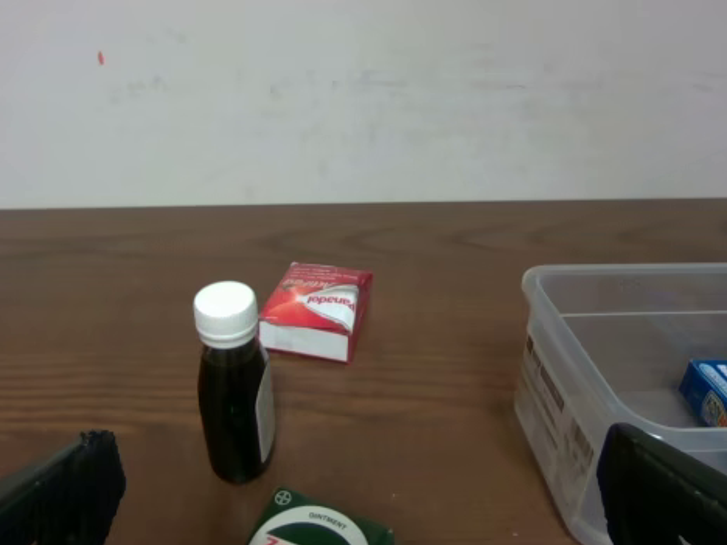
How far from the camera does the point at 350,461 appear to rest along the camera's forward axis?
0.30m

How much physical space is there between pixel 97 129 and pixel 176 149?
8.5 centimetres

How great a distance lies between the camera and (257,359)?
258 mm

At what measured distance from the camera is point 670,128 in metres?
0.61

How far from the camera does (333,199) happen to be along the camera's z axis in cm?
61.4

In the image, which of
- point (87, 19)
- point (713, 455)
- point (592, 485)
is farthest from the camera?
point (87, 19)

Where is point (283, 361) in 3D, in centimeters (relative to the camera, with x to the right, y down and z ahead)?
(-6.0, 6.6, 37.3)

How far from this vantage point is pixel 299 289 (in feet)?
1.27

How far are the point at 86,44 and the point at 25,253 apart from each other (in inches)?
8.68

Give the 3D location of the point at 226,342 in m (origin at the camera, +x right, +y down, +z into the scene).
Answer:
(-0.066, 0.033, 0.239)

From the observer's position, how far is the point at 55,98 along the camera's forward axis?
0.52m

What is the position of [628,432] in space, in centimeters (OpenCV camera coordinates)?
(4.6, 2.8, 8.8)

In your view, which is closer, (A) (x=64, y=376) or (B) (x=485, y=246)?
(A) (x=64, y=376)

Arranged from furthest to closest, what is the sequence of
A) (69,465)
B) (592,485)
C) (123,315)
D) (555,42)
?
(555,42), (123,315), (592,485), (69,465)

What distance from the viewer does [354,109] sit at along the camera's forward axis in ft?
1.84

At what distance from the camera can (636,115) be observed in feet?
1.96

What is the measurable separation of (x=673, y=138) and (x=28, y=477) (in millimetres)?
717

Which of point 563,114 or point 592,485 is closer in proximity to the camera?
point 592,485

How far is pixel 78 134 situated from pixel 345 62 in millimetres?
304

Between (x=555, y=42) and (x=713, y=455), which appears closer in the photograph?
(x=713, y=455)

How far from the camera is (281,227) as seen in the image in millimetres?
562

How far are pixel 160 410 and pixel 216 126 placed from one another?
34.3 centimetres

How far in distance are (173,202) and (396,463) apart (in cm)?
43.4
